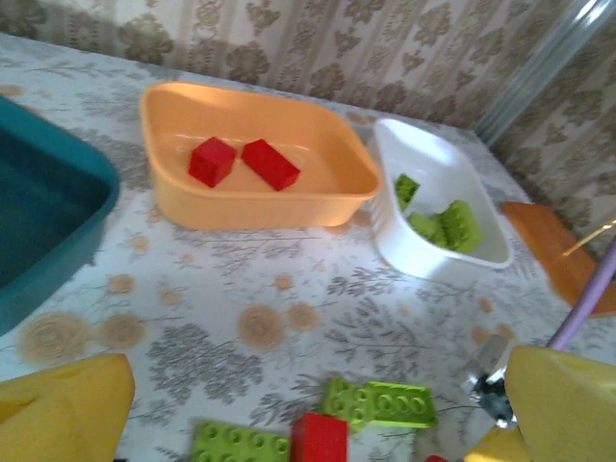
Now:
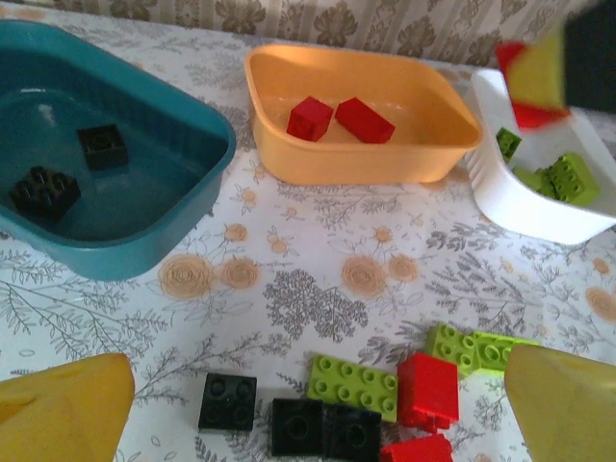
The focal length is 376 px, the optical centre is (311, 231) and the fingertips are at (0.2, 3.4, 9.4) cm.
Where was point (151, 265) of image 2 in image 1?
[10, 326]
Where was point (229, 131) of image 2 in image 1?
[113, 174]
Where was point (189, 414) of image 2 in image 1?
out of view
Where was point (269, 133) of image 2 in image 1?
[162, 177]
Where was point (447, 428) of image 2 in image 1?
out of view
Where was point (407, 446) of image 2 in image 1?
out of view
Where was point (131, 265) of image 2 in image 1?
out of view
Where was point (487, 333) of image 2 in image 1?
[382, 382]
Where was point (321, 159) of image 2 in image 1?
[219, 205]
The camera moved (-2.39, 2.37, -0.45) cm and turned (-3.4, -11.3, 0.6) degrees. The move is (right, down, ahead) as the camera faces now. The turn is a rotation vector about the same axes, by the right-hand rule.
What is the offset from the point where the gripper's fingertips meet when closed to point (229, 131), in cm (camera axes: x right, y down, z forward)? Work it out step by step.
In image 1: (113, 174)
Lens distortion: small
Corrected for the turn = (113, 174) rotated by (3.4, 11.3, -0.6) degrees = (198, 158)
Shift in x = 198 - 229 = -31 px
Pixels from centre = 198 - 311 = -113 px
Depth = (focal length * move right - pixels from centre * move ahead) / shift = (376 * (-2.39) - (-113) * (-0.45)) / (-31) = (-898.64 - 50.85) / (-31) = -949.49 / (-31) = 30.6 cm
Right of the camera = (x - centre x) * depth / focal length = (229 - 311) * 30.6 / 376 = -6.7 cm
Down from the camera = (y - centre y) * depth / focal length = (131 - 231) * 30.6 / 376 = -8.1 cm
Offset = (right, down, depth) - fingertips = (-6.7, -8.1, 30.6) - (0.2, 3.4, 9.4) = (-6.9, -11.5, 21.2) cm
Between the fingers? no
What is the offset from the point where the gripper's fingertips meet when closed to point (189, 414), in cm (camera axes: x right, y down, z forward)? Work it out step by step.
In image 1: out of view, so can't triangulate
Depth by eye ~ 23.3 cm
Right of the camera ~ -7.6 cm
Down from the camera ~ 11.5 cm
Offset = (right, down, depth) - fingertips = (-7.6, 11.5, 23.3) - (0.2, 3.4, 9.4) = (-7.8, 8.1, 13.9) cm
Between the fingers? no
